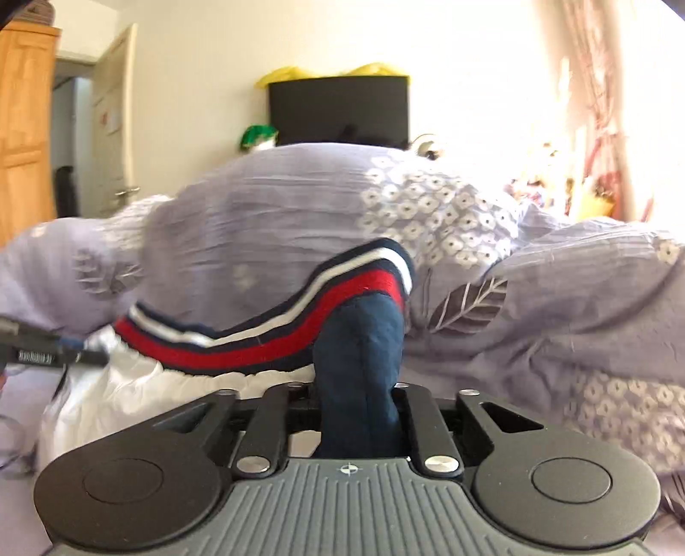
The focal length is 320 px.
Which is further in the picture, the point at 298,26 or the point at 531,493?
the point at 298,26

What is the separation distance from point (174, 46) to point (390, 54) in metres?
1.46

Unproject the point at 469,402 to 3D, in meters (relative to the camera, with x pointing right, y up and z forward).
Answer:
(0.035, -0.032, 0.083)

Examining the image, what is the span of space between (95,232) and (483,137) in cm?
209.5

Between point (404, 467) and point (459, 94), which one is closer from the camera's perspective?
point (404, 467)

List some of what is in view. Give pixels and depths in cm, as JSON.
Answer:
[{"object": "black box", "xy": [338, 109], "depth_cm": 174.0}, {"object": "lilac leaf-print duvet", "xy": [264, 213], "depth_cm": 37.1}]

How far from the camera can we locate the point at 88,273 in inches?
15.97

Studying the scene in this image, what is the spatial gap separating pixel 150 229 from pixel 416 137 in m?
1.79

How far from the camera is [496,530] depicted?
1.44 inches

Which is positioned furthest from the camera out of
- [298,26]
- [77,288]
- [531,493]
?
[298,26]

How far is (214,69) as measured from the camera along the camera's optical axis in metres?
1.57

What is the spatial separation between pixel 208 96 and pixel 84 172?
3.574ft

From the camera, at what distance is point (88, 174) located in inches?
63.96

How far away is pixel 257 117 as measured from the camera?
1.75 metres

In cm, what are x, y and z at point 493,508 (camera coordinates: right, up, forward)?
(2.6, -3.7, 4.1)

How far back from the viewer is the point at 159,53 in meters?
1.44

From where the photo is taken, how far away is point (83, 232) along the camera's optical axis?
1.361ft

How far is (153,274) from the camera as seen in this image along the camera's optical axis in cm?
41.6
